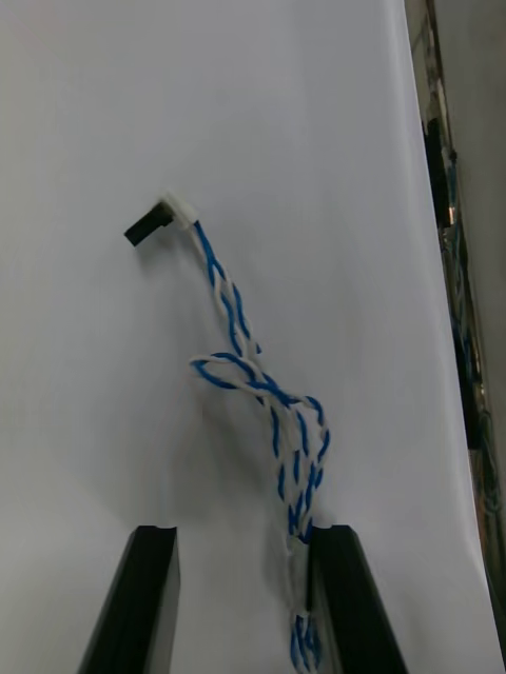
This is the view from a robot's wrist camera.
The camera sees the spot at pixel [177, 119] at a depth of 9.0 cm.
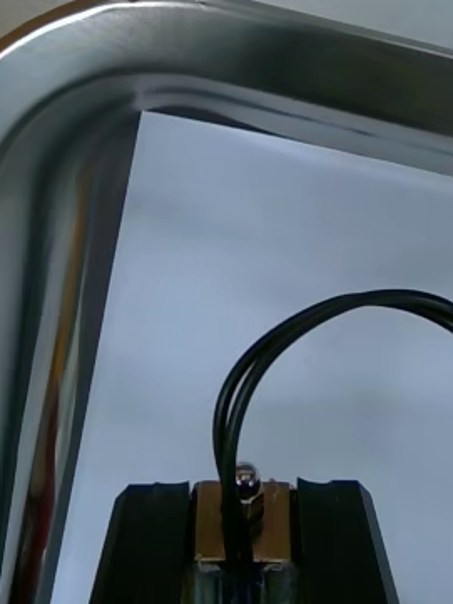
The camera sees the spot at pixel [264, 387] at a depth of 14.4 cm.
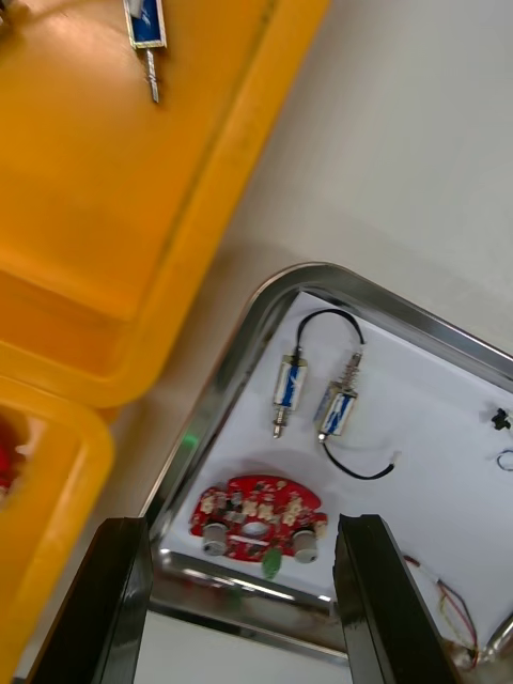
The camera sees the spot at pixel [31, 138] at a depth of 21.0 cm.
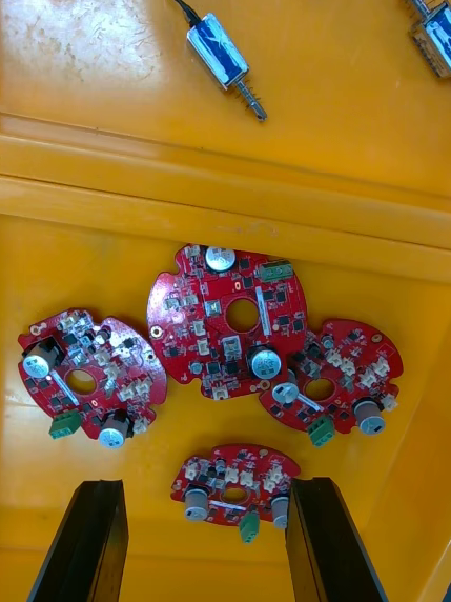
The camera sees the spot at pixel [114, 468] at a depth of 29.0 cm.
